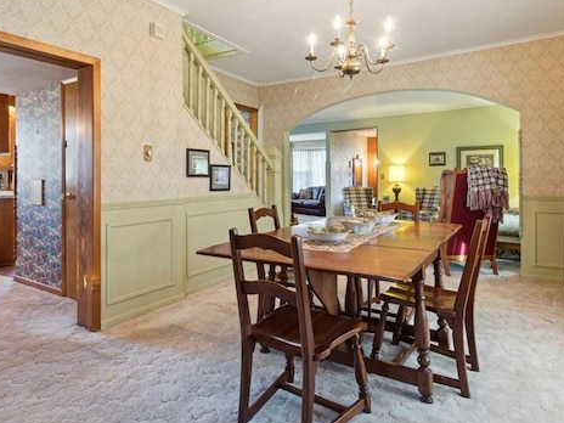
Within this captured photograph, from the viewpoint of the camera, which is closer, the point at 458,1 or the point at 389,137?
the point at 458,1

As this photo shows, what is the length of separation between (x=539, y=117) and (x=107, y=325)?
495 cm

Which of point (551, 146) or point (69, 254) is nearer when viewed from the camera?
point (69, 254)

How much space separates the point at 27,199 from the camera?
424 centimetres

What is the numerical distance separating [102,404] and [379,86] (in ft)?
16.1

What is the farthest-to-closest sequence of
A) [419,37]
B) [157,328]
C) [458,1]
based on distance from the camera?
[419,37] → [458,1] → [157,328]

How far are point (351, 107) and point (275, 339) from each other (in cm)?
719

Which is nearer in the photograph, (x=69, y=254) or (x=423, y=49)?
(x=69, y=254)

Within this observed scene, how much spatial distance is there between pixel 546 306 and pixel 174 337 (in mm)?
3217

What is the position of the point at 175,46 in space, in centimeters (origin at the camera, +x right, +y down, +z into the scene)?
(-100, -154, 363)

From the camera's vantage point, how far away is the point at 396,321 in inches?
107

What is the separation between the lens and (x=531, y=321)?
325 centimetres

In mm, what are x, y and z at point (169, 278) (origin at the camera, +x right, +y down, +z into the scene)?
(-1062, 633, 3633)

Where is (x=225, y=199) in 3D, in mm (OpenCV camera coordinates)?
(-656, -134, 4474)

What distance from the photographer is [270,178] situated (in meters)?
5.35

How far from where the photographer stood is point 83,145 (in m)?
2.98

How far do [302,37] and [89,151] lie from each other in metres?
2.69

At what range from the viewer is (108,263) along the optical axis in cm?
305

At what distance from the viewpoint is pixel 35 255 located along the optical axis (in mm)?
4177

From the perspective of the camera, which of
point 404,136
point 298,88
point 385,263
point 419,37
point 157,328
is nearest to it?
point 385,263

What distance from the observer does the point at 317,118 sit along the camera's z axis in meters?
9.43

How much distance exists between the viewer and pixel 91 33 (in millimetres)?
2873

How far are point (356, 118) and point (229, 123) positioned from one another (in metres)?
5.54
